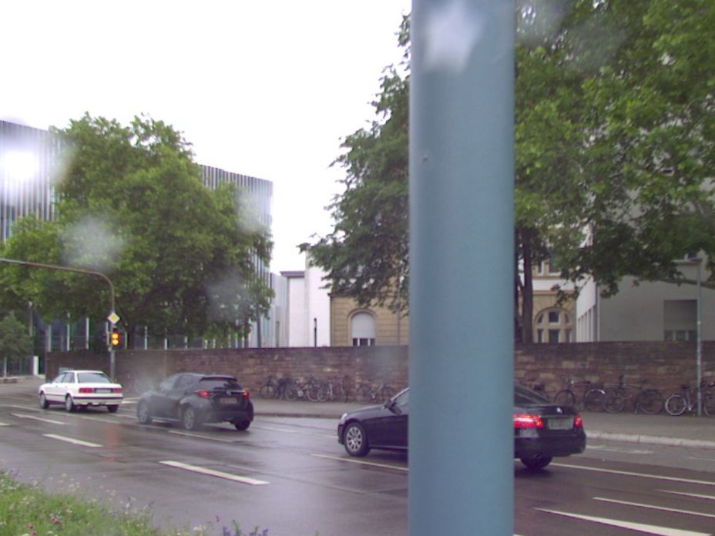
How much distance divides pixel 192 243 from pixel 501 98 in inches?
1548

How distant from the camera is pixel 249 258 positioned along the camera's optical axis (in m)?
43.3

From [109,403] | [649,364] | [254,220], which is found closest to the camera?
[649,364]

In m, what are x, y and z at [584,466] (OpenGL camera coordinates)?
(4.13, -3.51, -13.84)

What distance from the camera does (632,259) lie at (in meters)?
24.1

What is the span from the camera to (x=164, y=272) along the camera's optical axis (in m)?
42.2

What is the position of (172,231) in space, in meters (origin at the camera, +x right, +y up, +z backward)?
(-9.92, 1.90, -41.38)

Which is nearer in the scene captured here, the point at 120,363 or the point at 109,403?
the point at 109,403

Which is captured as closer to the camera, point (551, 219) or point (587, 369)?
point (551, 219)

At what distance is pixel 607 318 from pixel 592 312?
5.59 metres

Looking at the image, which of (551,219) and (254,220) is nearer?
(551,219)

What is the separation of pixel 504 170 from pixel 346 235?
24.4m

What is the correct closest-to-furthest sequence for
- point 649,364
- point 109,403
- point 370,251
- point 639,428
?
point 639,428, point 649,364, point 109,403, point 370,251

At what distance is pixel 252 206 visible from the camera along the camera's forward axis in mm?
48832

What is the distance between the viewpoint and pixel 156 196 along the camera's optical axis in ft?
132

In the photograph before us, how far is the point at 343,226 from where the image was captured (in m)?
31.9

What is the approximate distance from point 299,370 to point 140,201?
1757cm

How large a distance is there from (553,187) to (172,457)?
12206 mm

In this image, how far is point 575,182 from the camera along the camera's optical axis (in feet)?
67.3

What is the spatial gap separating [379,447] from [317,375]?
60.7 ft

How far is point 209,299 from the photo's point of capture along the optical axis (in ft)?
150

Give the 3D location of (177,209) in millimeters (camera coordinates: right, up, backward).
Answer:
(-9953, 3107, -42754)

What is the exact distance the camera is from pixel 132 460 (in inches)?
486
